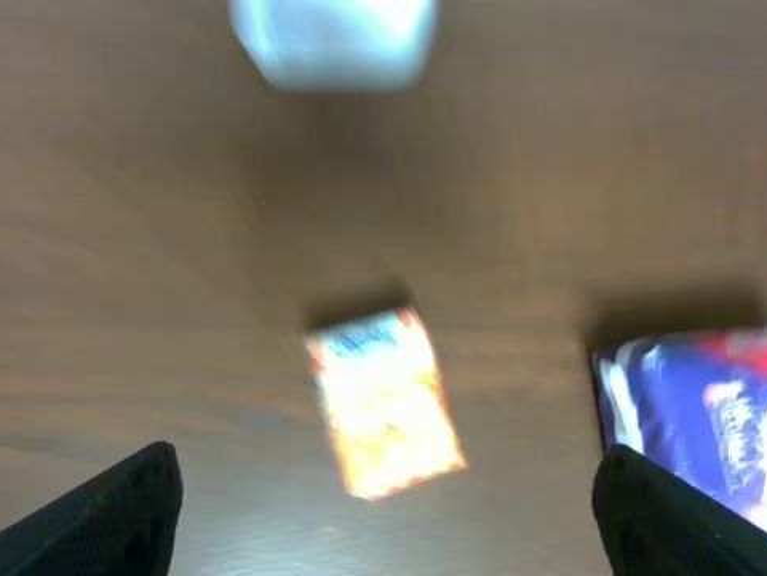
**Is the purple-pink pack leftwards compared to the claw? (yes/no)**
no

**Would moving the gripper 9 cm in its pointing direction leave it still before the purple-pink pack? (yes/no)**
yes

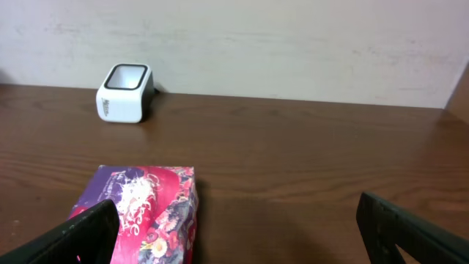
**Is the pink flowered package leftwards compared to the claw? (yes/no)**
yes

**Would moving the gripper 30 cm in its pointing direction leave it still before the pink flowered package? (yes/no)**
no

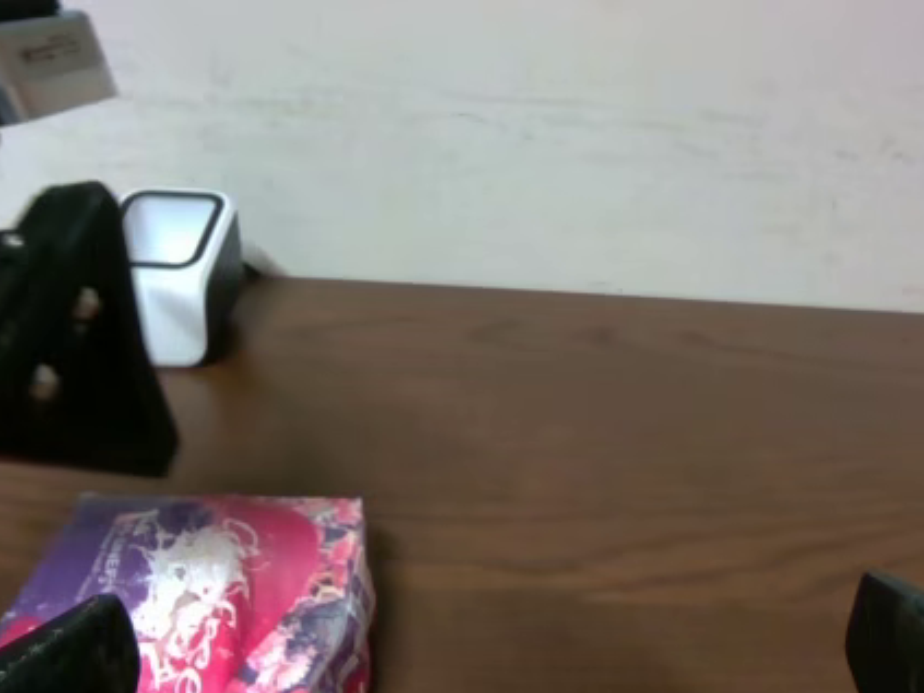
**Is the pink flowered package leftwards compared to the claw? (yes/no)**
yes

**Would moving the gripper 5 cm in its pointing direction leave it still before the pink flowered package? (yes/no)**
yes

